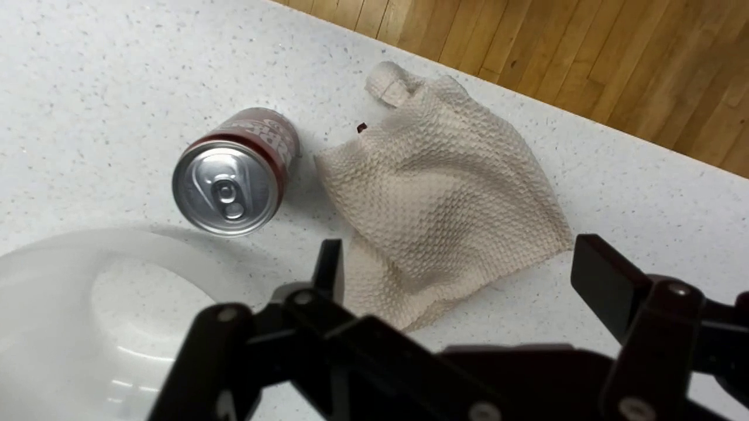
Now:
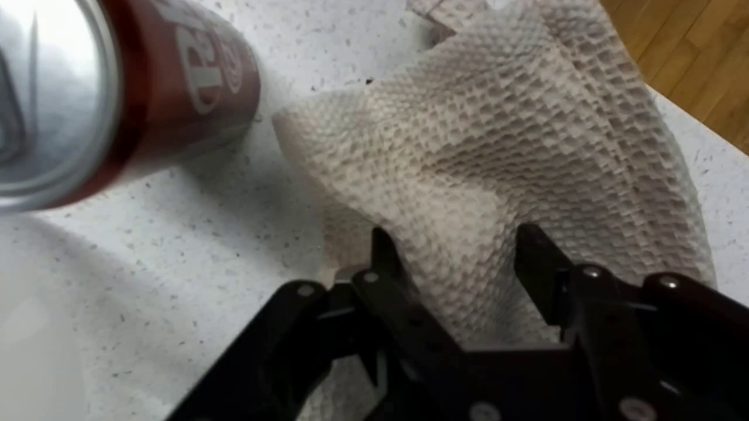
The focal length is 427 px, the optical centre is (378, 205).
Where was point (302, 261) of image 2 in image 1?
[339, 225]
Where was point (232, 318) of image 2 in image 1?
[308, 264]
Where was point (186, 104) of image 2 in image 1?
[286, 175]
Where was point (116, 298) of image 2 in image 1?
[245, 265]
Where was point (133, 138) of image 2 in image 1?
[280, 199]
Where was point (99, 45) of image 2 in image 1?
[267, 173]
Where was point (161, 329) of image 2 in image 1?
[272, 277]
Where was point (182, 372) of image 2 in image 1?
hidden
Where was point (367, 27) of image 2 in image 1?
[348, 95]
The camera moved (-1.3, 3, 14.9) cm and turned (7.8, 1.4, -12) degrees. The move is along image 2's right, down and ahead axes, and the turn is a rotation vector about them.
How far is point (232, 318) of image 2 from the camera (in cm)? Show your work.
In image 1: (308, 264)
Lens distortion: small
With the camera's turn undone = (308, 264) rotated by (-7.8, -1.4, 12) degrees = (278, 307)
Shift in x = 278 - 232 = 46 px
Pixels from centre = 278 - 378 = -100 px
Depth = (focal length * move right - pixels from centre * move ahead) / shift = (427 * (-1.3) - (-100) * 14.9) / 46 = (-555.1 - (-1490)) / 46 = 934.9 / 46 = 20.3 cm
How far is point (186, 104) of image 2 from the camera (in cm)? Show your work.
In image 1: (286, 175)
Lens distortion: small
With the camera's turn undone = (286, 175) rotated by (-7.8, -1.4, 12) degrees = (278, 213)
Shift in y = 213 - 104 = 109 px
Pixels from centre = 213 - 205 = 8 px
Depth = (focal length * move down - pixels from centre * move ahead) / shift = (427 * 3 - 8 * 14.9) / 109 = (1281 - 119.2) / 109 = 1161.8 / 109 = 10.7 cm
